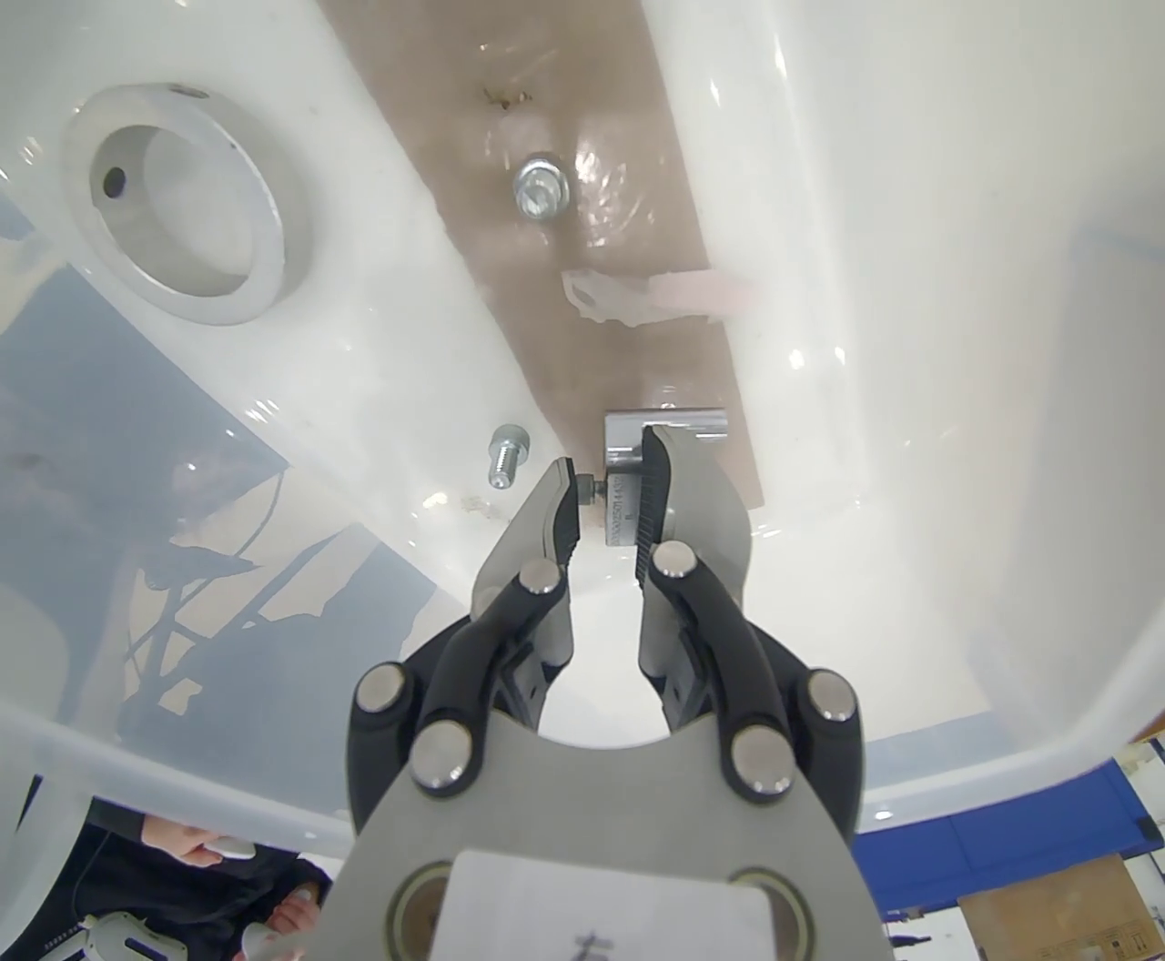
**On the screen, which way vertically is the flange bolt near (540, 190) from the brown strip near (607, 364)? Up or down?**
up

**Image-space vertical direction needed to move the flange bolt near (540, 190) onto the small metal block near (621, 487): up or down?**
down

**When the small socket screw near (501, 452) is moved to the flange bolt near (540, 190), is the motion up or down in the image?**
up

